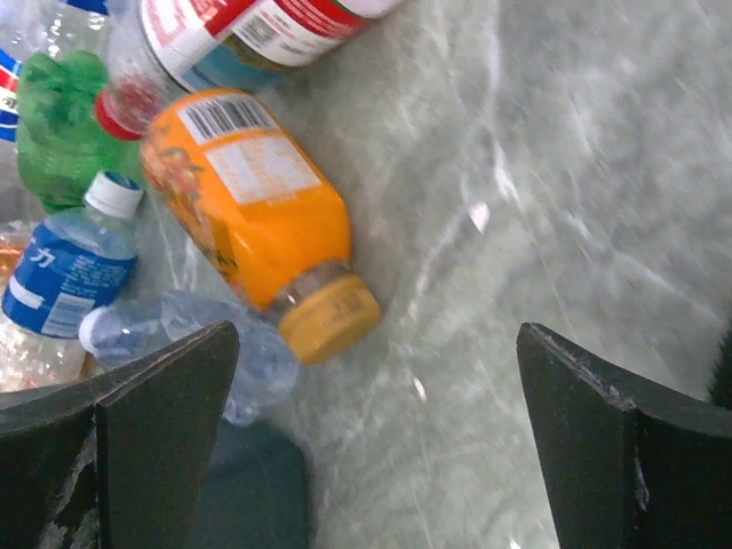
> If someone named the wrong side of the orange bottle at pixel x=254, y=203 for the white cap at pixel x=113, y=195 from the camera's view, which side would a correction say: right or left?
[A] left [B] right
A
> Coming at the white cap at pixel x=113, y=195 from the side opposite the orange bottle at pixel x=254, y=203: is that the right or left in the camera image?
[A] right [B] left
B
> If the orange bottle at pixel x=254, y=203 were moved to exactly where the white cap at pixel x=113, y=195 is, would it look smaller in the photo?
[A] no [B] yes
B
